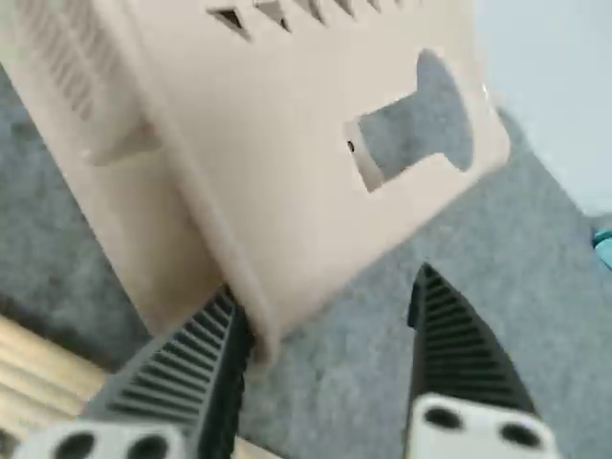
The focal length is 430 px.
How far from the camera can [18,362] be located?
0.386ft

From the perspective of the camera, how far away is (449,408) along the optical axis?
0.248 ft

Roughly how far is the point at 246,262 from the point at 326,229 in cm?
3.2

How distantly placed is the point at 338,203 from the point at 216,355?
0.222ft

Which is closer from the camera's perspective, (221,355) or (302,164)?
(221,355)

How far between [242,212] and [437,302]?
56 mm

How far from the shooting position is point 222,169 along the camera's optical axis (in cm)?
11.7

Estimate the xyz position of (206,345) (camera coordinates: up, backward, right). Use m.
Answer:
(-0.027, -0.096, -0.020)

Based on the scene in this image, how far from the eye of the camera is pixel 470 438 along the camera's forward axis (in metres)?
0.07

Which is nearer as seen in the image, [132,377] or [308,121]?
[132,377]

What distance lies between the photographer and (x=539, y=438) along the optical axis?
0.07 meters

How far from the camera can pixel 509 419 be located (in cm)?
7.4

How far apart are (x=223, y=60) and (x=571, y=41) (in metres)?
0.29

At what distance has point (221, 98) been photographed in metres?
0.12

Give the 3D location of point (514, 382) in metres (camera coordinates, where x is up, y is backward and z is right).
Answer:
(-0.030, -0.083, 0.041)

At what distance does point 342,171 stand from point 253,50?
0.05 meters

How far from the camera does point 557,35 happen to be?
0.30m

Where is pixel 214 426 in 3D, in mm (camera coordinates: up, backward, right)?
(-39, -85, -16)

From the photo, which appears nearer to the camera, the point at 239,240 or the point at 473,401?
the point at 473,401

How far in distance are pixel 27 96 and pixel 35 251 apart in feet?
0.16

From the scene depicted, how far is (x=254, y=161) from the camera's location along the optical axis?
124 millimetres
